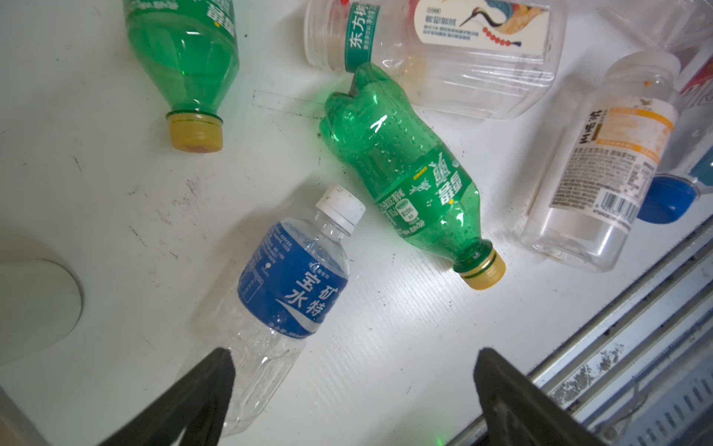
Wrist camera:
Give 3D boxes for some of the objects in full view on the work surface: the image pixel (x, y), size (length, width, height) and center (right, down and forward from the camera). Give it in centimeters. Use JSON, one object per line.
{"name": "green plastic bottle", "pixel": [413, 178], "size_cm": [15.9, 5.4, 5.9], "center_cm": [4.1, -2.0, 17.9]}
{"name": "clear plastic bottle", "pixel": [587, 203], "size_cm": [15.1, 4.4, 5.6], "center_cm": [17.7, -4.6, 19.0]}

